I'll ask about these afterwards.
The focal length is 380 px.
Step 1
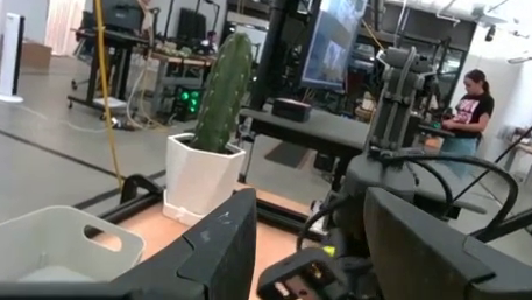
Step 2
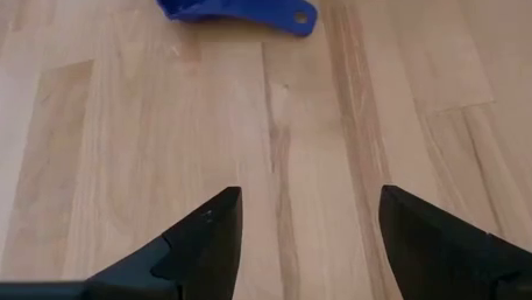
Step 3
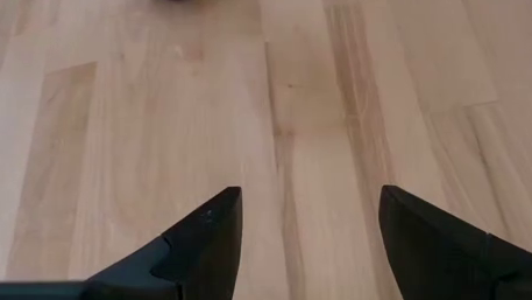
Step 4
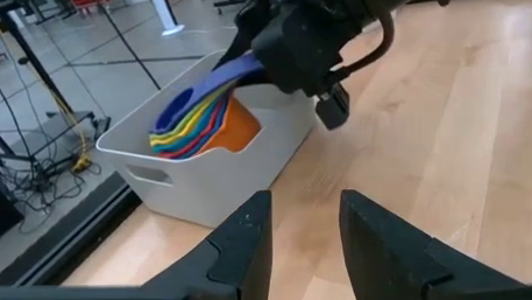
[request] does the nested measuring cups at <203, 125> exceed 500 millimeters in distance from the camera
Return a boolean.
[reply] False
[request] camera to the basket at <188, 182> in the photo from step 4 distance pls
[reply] 284 millimeters.
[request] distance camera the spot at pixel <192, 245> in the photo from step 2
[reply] Approximately 71 millimeters.
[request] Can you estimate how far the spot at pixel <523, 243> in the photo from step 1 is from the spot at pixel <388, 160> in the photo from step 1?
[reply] It's about 4044 millimeters.
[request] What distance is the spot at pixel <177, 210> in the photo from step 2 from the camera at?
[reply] About 236 millimeters.
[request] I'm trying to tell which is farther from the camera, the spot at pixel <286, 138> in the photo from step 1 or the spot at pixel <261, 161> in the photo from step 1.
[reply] The spot at pixel <261, 161> in the photo from step 1.
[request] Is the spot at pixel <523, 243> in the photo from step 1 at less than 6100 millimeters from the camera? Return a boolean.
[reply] True
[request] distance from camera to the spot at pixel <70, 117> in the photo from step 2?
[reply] Approximately 287 millimeters.
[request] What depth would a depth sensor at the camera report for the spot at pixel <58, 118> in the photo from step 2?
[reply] Close to 289 millimeters.
